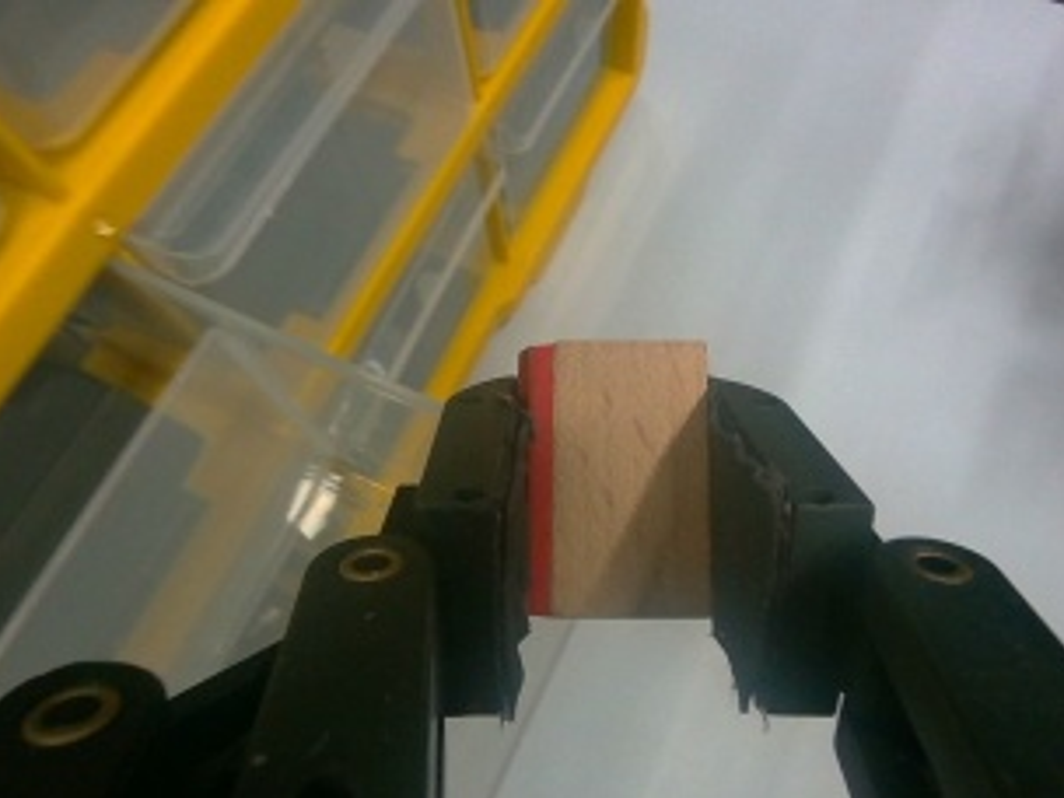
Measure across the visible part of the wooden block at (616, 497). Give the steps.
Real span ≈ 3.1 cm
Opposite edges: (616, 344), (616, 614)
Apparent span = 614 - 344 = 270 px
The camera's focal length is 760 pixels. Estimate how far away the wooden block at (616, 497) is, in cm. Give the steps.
Depth = focal length × real span / apparent span = 760 × 3.1 / 270 = 8.7 cm
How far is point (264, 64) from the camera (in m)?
0.150
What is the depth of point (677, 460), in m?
0.090
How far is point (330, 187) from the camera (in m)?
0.190
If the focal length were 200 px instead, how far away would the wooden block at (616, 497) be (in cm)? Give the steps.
Depth = focal length × real span / apparent span = 200 × 3.1 / 270 = 2.3 cm
